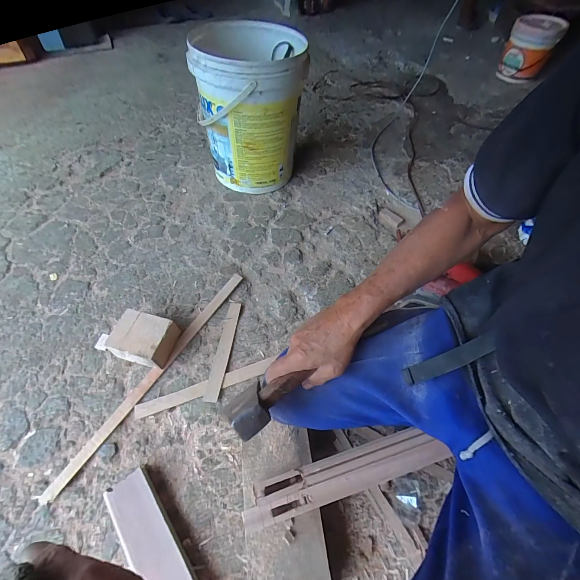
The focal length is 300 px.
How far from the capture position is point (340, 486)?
43.3cm

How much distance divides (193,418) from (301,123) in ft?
3.65

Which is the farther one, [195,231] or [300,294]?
[195,231]

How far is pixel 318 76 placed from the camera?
1.42 m

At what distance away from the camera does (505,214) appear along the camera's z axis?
326 mm

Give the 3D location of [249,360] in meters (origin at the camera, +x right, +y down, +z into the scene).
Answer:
(-0.089, 0.154, 0.668)

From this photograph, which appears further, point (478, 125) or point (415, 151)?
point (478, 125)

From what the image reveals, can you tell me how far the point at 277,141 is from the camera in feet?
2.78

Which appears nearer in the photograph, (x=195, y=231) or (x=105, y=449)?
(x=105, y=449)

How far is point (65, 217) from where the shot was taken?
897 mm

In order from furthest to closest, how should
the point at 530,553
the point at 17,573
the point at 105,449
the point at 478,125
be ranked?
the point at 478,125, the point at 105,449, the point at 530,553, the point at 17,573

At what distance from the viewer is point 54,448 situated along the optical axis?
57.6 cm

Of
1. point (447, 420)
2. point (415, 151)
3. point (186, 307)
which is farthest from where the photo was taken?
point (415, 151)

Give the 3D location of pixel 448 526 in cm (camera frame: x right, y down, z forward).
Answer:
(17.5, 26.2, 33.8)

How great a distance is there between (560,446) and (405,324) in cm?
20.3

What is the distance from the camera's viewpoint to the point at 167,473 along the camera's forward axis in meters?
0.56

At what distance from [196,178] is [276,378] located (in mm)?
822

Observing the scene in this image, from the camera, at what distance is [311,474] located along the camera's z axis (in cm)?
43.7

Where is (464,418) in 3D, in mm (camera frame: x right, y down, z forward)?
(216, 159, 378)

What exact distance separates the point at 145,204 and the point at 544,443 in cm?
101.9

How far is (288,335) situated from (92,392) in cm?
42.6

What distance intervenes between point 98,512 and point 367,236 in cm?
84.7

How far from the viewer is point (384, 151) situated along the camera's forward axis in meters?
1.11
